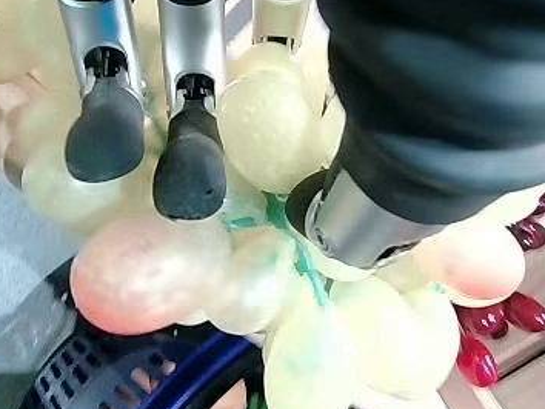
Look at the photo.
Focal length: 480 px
Camera-to-point [202, 196] range? -> 10 centimeters
Taking point [525, 100] as the closer one, how much farther is point [197, 197]? -> 5 centimeters
What's the camera depth reading for point [220, 122]? -> 12 centimeters
Estimate depth: point [194, 212]. -> 10 centimeters
Please tell me the depth of point [110, 106] as seen from the camera. -> 11 centimeters
please estimate depth for point [494, 176] -> 6 centimeters
